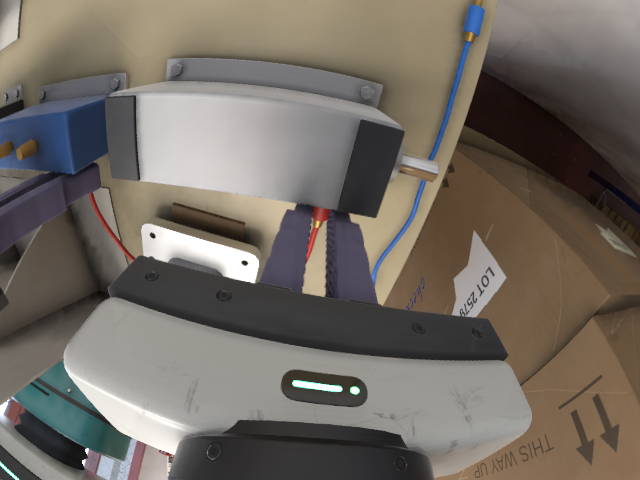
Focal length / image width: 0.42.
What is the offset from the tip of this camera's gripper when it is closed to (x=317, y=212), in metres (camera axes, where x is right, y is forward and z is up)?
(-0.003, -0.011, -0.005)

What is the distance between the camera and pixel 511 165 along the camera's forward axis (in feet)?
1.665

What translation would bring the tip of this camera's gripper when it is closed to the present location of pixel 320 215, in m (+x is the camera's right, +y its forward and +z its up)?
(-0.001, -0.010, -0.007)

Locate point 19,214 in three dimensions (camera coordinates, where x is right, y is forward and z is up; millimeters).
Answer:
(-208, 100, 18)

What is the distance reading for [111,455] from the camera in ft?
0.771

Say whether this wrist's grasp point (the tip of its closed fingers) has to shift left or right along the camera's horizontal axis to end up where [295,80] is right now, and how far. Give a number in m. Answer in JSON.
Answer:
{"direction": "left", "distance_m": 0.020}

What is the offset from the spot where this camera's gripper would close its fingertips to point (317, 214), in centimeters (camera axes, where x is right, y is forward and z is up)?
(-0.3, -1.0, -0.7)

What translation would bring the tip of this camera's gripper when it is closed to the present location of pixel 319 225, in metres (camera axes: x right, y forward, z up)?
(-0.001, -0.001, -0.014)

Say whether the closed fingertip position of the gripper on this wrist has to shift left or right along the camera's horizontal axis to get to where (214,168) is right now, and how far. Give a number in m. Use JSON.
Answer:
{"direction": "left", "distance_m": 0.062}

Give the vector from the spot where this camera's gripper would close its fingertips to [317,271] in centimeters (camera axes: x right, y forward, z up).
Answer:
(-0.4, 9.1, -6.0)

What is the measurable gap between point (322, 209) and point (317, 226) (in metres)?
0.018

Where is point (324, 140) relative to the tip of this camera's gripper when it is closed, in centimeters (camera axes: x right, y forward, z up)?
(0.1, -7.0, 2.8)

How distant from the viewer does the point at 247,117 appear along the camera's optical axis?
0.128 metres

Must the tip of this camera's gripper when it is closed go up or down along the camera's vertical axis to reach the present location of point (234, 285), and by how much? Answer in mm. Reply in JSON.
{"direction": "down", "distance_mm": 39}

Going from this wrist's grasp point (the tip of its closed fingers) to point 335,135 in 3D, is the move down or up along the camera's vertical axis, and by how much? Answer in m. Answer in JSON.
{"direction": "up", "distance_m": 0.030}

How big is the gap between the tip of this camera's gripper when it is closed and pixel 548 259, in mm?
266

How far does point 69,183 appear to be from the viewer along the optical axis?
0.146m

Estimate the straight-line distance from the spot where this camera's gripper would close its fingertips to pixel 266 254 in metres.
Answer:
0.105
